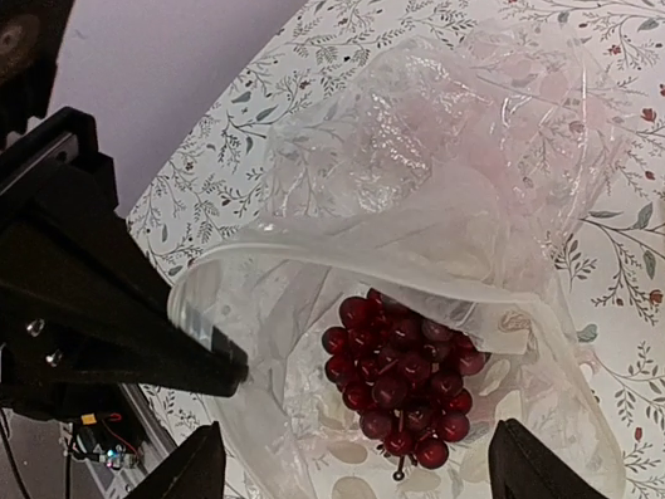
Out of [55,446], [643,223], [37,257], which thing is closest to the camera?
[37,257]

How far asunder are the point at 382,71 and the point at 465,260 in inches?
9.81

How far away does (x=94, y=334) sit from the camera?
0.10 metres

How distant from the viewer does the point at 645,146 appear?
294 millimetres

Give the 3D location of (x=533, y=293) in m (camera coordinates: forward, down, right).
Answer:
(0.295, 0.034, 0.150)

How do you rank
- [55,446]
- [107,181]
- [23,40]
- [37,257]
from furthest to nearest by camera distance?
[55,446], [107,181], [37,257], [23,40]

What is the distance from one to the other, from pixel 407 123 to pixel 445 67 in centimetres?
8.2

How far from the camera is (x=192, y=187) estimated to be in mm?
516

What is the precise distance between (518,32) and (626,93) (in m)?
0.14

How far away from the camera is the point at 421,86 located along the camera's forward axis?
41.8 centimetres

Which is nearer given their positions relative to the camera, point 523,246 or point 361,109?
point 523,246

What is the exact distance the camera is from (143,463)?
0.40 metres

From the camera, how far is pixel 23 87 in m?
0.07

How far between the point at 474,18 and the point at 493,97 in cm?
12.8

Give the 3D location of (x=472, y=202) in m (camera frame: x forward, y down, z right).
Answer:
(0.346, -0.039, 0.117)

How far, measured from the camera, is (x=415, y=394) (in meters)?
0.25

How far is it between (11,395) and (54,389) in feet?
0.18

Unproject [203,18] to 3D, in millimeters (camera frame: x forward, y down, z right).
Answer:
(530, -326, -188)

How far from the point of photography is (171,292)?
0.365 feet

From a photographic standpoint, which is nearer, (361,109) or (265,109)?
(361,109)

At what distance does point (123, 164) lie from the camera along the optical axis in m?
0.56

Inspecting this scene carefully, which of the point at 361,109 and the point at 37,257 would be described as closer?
the point at 37,257

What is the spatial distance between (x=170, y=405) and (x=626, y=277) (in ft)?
1.45
